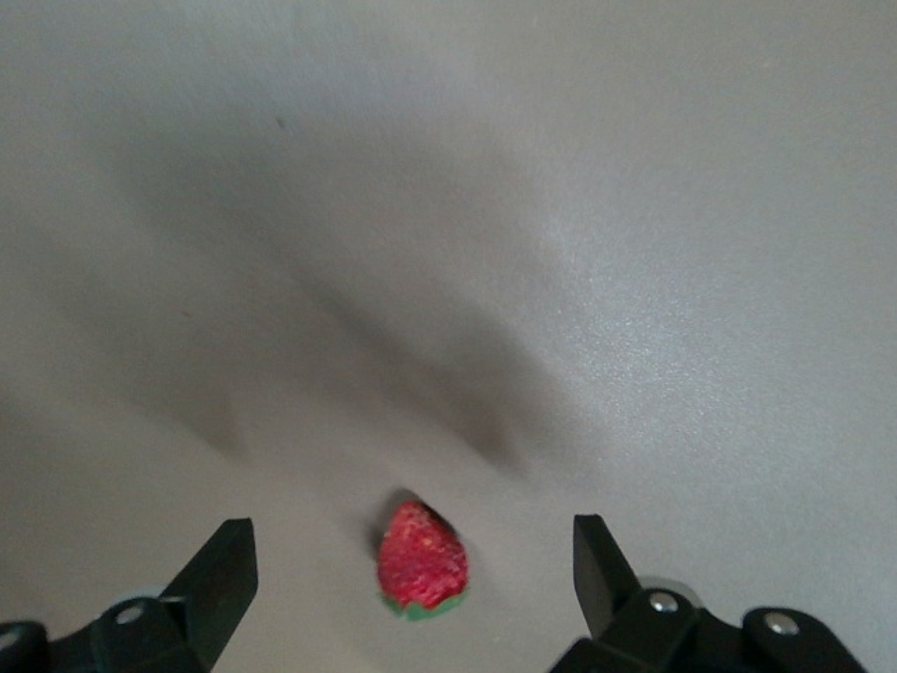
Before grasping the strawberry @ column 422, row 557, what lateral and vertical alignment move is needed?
Right 0.1 cm / down 1.4 cm
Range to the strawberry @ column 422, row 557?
17.8 cm
